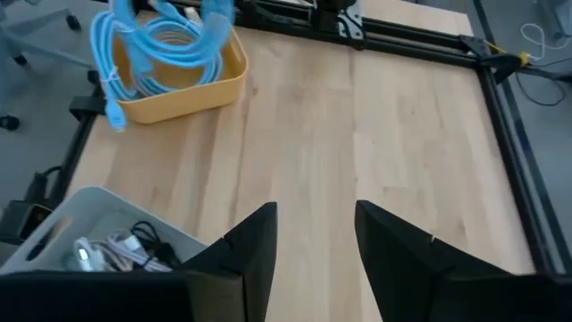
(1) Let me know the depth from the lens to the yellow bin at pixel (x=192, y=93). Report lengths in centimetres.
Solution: About 41.9 cm from the camera.
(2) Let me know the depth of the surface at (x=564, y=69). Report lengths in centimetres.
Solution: About 208.7 cm from the camera.
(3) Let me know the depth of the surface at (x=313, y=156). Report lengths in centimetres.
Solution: About 48.1 cm from the camera.
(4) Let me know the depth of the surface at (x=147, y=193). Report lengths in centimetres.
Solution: About 40.9 cm from the camera.
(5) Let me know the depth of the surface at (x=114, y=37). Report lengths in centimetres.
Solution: About 41.4 cm from the camera.
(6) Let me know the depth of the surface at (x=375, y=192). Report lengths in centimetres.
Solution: About 47.1 cm from the camera.
